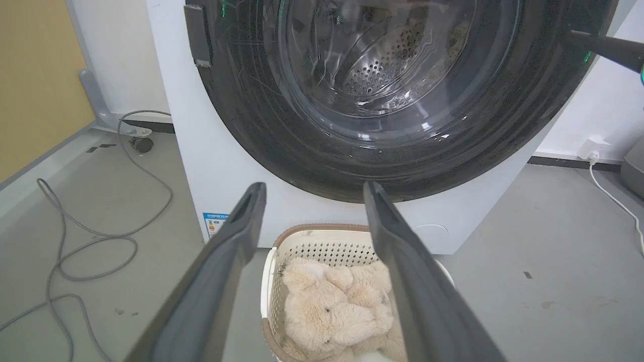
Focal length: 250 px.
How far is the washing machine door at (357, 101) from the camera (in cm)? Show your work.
True size ≈ 48.0 cm
Opposite edges: (211, 101), (566, 101)
Size in pixels = 566 - 211 = 355 px
Depth = focal length · true size / size in pixels = 250 · 48.0 / 355 = 33.8 cm
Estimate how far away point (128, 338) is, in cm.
43.6
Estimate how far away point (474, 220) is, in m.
0.541
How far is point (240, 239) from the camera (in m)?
0.082
